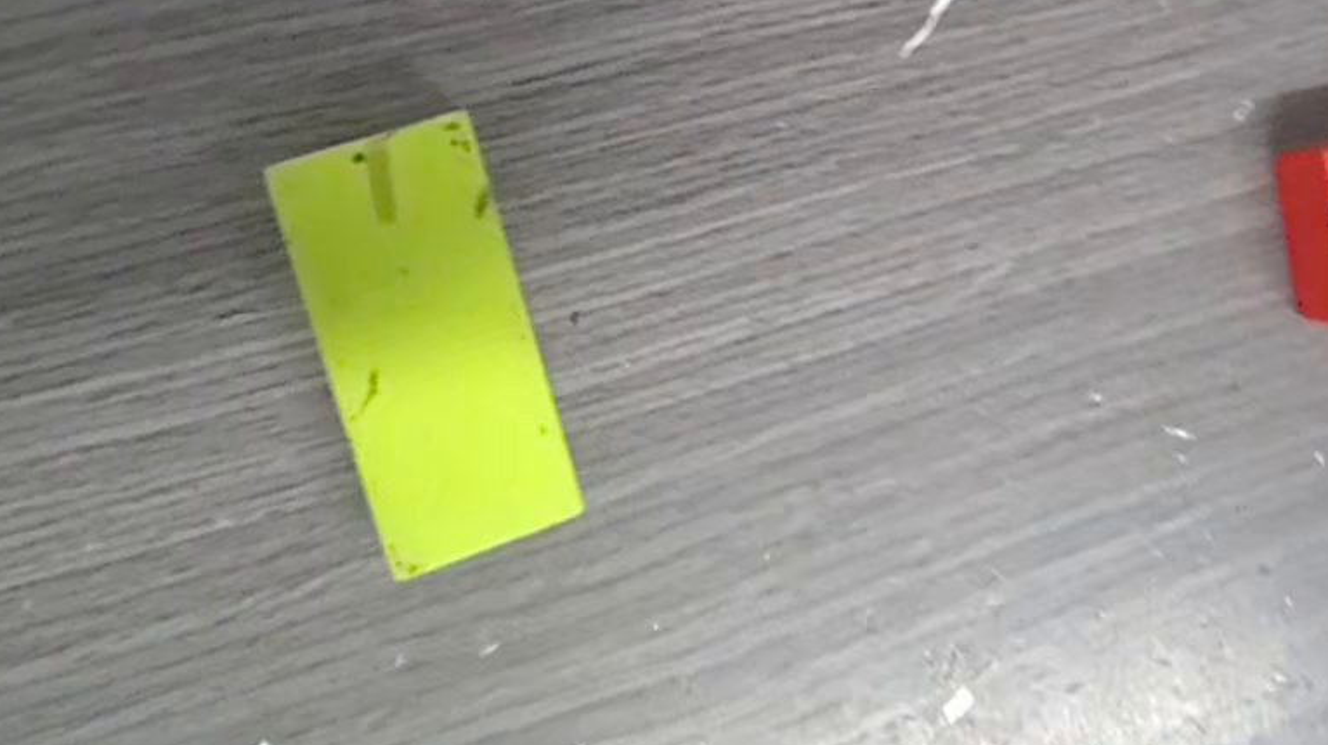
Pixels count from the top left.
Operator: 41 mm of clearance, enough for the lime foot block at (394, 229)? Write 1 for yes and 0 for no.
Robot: 1
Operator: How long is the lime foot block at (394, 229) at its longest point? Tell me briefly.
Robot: Approximately 60 mm.
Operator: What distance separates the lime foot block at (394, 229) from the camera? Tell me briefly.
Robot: Depth: 169 mm.
